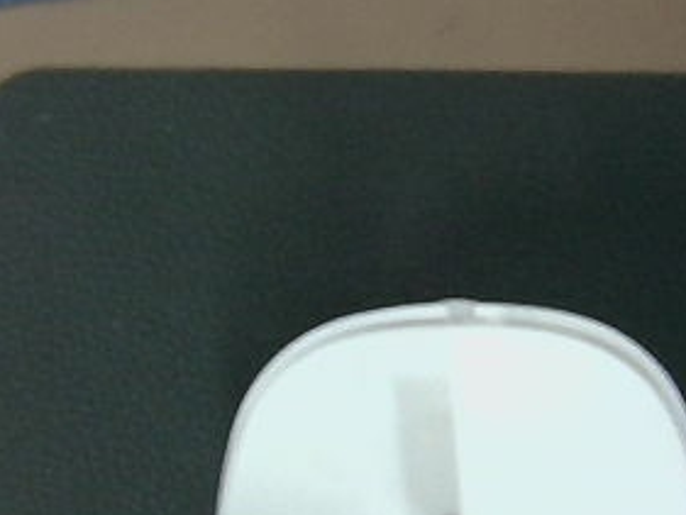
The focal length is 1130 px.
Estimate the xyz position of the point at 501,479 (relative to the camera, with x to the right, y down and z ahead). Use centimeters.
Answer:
(1.8, 2.6, 12.9)

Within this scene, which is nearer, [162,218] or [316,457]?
[316,457]

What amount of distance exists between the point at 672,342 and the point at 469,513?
2.10 inches

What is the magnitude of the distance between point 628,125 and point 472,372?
0.054 meters

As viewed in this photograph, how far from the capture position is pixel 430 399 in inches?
5.10

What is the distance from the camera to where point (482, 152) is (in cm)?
16.4

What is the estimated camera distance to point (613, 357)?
0.427 feet

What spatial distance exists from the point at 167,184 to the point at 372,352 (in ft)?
0.159

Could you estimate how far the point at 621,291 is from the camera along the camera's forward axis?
165 millimetres

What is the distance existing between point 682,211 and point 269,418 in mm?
72

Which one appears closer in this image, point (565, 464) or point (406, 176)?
point (565, 464)

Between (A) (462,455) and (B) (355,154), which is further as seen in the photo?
(B) (355,154)

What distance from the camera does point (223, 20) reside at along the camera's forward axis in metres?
0.162

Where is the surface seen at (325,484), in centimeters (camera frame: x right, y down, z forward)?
(-0.2, 2.6, 12.9)

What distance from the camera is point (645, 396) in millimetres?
130

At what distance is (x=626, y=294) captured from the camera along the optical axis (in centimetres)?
16.6

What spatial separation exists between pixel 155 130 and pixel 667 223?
2.95 inches

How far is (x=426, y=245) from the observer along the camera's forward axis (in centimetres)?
16.4

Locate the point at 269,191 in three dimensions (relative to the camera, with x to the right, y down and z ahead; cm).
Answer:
(-1.0, -0.9, 16.3)

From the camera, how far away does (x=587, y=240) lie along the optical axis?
16.5 cm
